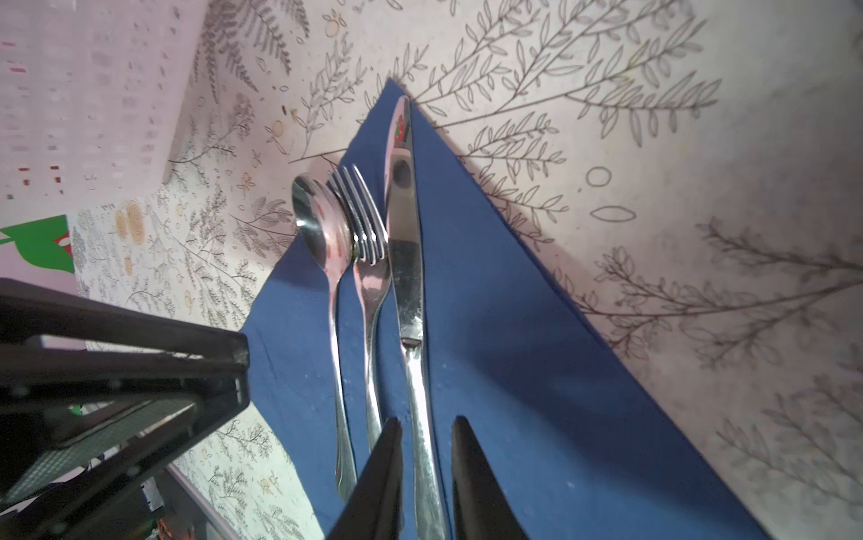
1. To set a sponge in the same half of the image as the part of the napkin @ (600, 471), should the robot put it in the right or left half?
right
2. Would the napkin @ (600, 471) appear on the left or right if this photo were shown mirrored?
left
